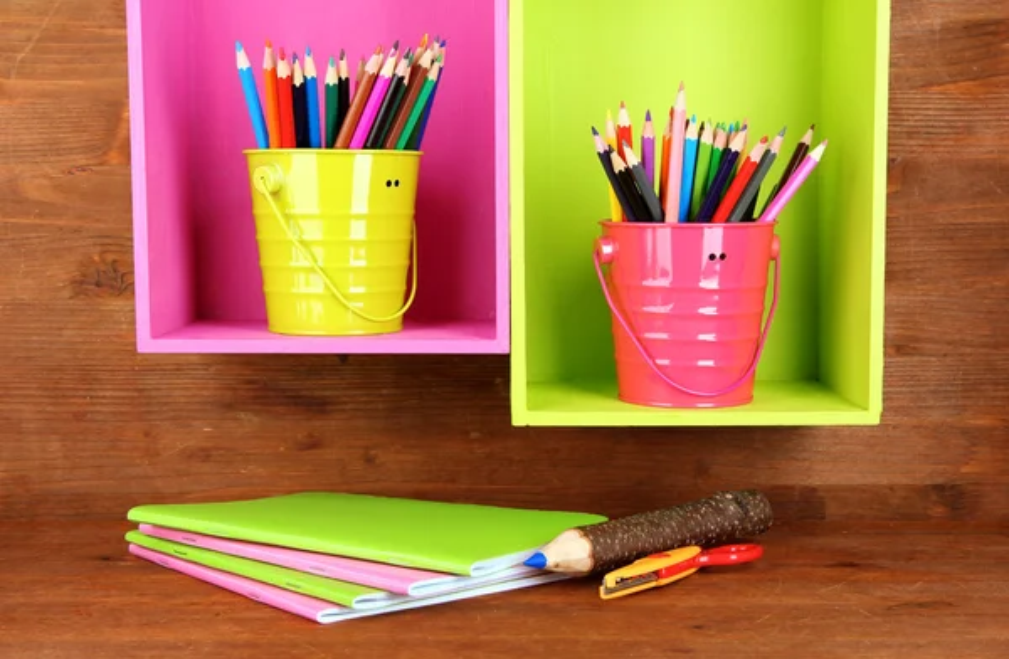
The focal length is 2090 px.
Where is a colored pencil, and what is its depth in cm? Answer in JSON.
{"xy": [676, 157], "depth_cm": 108.9}
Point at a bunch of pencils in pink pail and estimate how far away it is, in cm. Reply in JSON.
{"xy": [697, 168], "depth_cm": 110.6}
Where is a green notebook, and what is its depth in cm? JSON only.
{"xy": [377, 527], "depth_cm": 111.0}
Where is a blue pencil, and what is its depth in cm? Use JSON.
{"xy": [429, 105], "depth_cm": 112.3}
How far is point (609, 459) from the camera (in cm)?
124.1
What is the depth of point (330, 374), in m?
1.242
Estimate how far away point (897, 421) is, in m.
1.233
